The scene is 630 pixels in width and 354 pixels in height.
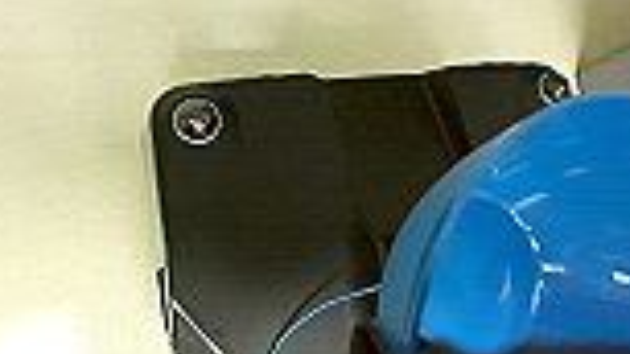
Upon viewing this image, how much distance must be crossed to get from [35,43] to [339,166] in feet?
2.097

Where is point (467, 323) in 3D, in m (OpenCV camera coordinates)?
(0.072, 0.069, 0.176)

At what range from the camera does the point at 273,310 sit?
0.399 m

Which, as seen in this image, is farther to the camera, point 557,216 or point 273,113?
point 273,113

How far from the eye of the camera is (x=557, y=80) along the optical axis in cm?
58.1

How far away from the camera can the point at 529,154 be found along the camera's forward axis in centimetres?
16.0

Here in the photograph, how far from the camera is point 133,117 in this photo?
703mm

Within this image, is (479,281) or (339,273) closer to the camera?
(479,281)

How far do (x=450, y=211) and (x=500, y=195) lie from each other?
69mm

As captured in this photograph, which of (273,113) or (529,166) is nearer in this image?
(529,166)

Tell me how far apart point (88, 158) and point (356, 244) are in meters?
0.528

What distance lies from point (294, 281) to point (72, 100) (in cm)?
56.5

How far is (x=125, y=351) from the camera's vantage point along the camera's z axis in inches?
24.76

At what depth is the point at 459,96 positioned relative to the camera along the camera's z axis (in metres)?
0.543

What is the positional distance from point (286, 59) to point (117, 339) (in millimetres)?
618

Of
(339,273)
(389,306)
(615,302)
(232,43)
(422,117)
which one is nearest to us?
(389,306)

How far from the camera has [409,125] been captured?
1.801ft

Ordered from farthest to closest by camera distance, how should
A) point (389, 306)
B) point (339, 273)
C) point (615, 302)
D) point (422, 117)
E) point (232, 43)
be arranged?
point (232, 43)
point (422, 117)
point (339, 273)
point (615, 302)
point (389, 306)

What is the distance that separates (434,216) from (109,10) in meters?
0.819

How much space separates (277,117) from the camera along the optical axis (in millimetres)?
463

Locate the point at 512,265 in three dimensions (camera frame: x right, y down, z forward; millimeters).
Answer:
(100, 45, 188)

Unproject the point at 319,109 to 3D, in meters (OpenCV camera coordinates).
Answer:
(0.005, -0.087, 0.477)

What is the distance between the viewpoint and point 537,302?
0.189 meters
